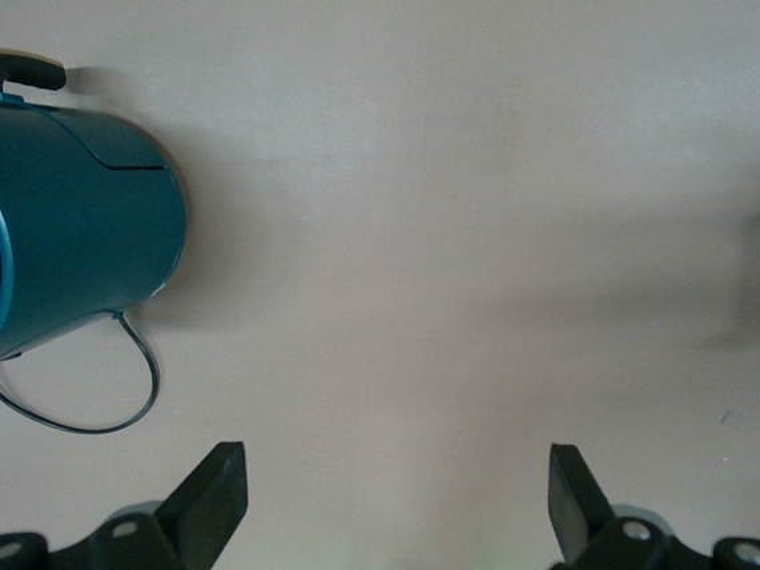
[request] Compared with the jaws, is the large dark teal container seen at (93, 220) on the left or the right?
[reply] left
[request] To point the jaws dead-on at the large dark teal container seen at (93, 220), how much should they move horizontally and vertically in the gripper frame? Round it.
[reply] left: 0.28 m, then up: 0.09 m
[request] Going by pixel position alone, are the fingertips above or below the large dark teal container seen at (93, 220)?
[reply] below
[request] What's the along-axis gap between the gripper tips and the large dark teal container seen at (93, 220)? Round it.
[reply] 0.29 m
